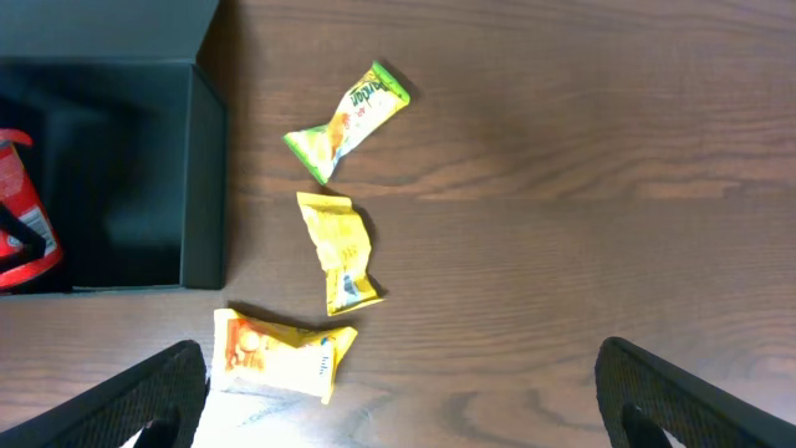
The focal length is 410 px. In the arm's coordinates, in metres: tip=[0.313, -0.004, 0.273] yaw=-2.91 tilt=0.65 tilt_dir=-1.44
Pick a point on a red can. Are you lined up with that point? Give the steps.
Red can: pixel (40, 225)
Going straight down, the gripper lands at: (373, 326)
Offset right in the image ≈ -0.252 m
Offset up in the image ≈ 0.075 m
Image right, in the arm's axes = (cos(yaw), sin(yaw)) = (cos(-2.91), sin(-2.91)) = (-0.973, -0.230)
Image up, in the arm's axes = (-sin(yaw), cos(yaw)) = (0.230, -0.973)
Move = offset right × image right + offset up × image up = -0.252 × (-0.973, -0.230) + 0.075 × (0.230, -0.973) = (0.262, -0.015) m
New position = tip + move = (0.313, -0.004) + (0.262, -0.015) = (0.575, -0.019) m
Distance to move = √(0.262² + (-0.015)²) = 0.262 m
Lined up (within 0.02 m)? 0.262 ≥ 0.02, so no
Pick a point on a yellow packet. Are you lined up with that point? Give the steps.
Yellow packet: pixel (338, 234)
Going straight down, the gripper lands at: (373, 326)
Offset right in the image ≈ -0.032 m
Offset up in the image ≈ 0.078 m
Image right, in the arm's axes = (cos(yaw), sin(yaw)) = (cos(-2.91), sin(-2.91)) = (-0.973, -0.230)
Image up, in the arm's axes = (-sin(yaw), cos(yaw)) = (0.230, -0.973)
Move = offset right × image right + offset up × image up = -0.032 × (-0.973, -0.230) + 0.078 × (0.230, -0.973) = (0.049, -0.069) m
New position = tip + move = (0.313, -0.004) + (0.049, -0.069) = (0.362, -0.073) m
Distance to move = √(0.049² + (-0.069)²) = 0.085 m
Lined up (within 0.02 m)? 0.085 ≥ 0.02, so no
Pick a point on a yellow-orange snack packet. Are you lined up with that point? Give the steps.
Yellow-orange snack packet: pixel (282, 356)
Going straight down, the gripper lands at: (373, 326)
Offset right in the image ≈ -0.074 m
Offset up in the image ≈ -0.024 m
Image right, in the arm's axes = (cos(yaw), sin(yaw)) = (cos(-2.91), sin(-2.91)) = (-0.973, -0.230)
Image up, in the arm's axes = (-sin(yaw), cos(yaw)) = (0.230, -0.973)
Move = offset right × image right + offset up × image up = -0.074 × (-0.973, -0.230) + (-0.024) × (0.230, -0.973) = (0.066, 0.040) m
New position = tip + move = (0.313, -0.004) + (0.066, 0.040) = (0.379, 0.036) m
Distance to move = √(0.066² + 0.040²) = 0.077 m
Lined up (within 0.02 m)? 0.077 ≥ 0.02, so no
